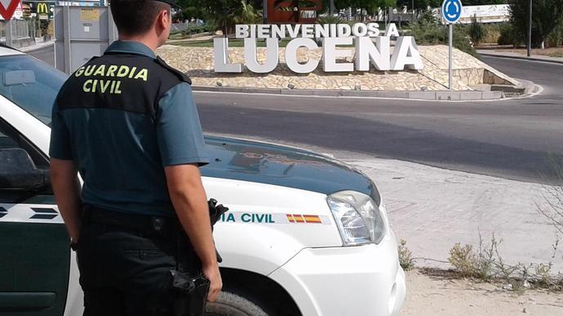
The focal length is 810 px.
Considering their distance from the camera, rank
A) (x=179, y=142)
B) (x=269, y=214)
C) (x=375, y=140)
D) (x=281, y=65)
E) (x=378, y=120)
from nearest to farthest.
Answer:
1. (x=179, y=142)
2. (x=269, y=214)
3. (x=375, y=140)
4. (x=378, y=120)
5. (x=281, y=65)

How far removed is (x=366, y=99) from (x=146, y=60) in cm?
2077

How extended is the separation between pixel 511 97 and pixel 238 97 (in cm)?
873

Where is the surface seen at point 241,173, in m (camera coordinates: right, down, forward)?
(-0.18, 0.07, 3.58)

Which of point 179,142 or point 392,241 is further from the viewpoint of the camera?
point 392,241

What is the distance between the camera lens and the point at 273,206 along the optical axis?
340 cm

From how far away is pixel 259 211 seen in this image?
11.1 ft

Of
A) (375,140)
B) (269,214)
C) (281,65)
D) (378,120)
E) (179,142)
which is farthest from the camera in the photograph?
(281,65)

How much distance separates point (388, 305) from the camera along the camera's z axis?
3593 millimetres

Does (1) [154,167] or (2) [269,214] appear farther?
(2) [269,214]

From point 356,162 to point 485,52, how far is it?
45.4 meters

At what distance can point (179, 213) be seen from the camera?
97.8 inches

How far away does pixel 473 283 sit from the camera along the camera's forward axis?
562cm

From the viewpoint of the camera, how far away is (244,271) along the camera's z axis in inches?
134

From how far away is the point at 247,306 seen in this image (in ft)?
10.9

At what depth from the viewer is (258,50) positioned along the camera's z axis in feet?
97.3

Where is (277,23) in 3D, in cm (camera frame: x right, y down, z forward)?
(-15, -485, 2879)

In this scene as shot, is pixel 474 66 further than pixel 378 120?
Yes

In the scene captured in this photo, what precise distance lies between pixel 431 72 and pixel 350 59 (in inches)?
111

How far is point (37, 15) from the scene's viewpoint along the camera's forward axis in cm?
7571

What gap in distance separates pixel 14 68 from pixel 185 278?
6.51 ft

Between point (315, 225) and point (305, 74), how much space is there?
75.8 ft

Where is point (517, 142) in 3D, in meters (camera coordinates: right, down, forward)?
(3.95, -0.25, 13.36)
